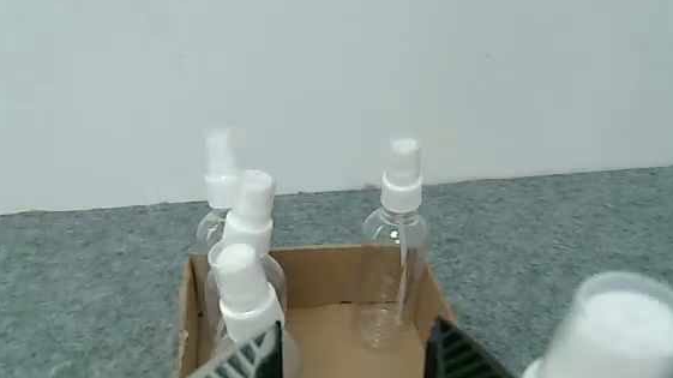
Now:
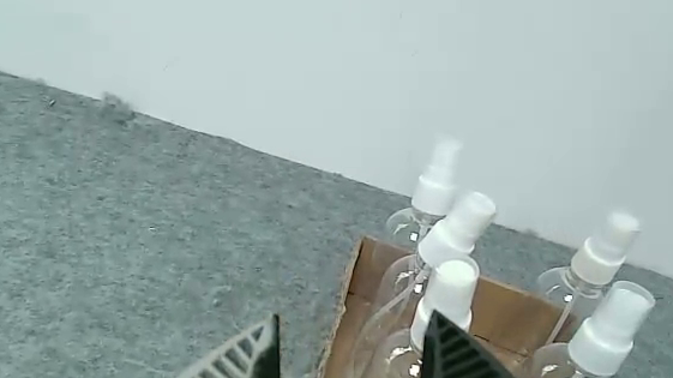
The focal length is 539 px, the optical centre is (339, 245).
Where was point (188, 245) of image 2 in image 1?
[13, 337]
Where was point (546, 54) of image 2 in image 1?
[305, 18]
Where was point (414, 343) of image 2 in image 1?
[236, 341]
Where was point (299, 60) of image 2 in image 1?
[67, 105]
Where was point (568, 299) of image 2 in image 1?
[393, 235]
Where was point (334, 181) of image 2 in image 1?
[161, 211]
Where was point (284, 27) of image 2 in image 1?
[35, 77]
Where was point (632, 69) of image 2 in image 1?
[387, 5]
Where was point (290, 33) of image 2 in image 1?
[44, 80]
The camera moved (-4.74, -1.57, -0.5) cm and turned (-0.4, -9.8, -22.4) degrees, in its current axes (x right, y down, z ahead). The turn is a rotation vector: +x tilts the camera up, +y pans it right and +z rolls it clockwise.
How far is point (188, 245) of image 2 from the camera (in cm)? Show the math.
Same point in image 1: (13, 337)
Lens distortion: small
With the camera's turn undone = (13, 337) rotated by (0.4, 9.8, 22.4) degrees = (118, 222)
Shift in x = 118 − 188 = -70 px
Pixels from centre = 118 − 339 = -221 px
Depth = (focal length × move right − pixels from centre × move ahead) / shift = (539 × (-4.74) − (-221) × (-0.5)) / (-70) = (-2554.86 − 110.5) / (-70) = -2665.36 / (-70) = 38.1 cm
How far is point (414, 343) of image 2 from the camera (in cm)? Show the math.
Same point in image 1: (236, 341)
Lens distortion: small
With the camera's turn undone = (236, 341) rotated by (0.4, 9.8, 22.4) degrees = (300, 307)
Shift in x = 300 − 414 = -114 px
Pixels from centre = 300 − 339 = -39 px
Depth = (focal length × move right − pixels from centre × move ahead) / shift = (539 × (-4.74) − (-39) × (-0.5)) / (-114) = (-2554.86 − 19.5) / (-114) = -2574.36 / (-114) = 22.6 cm
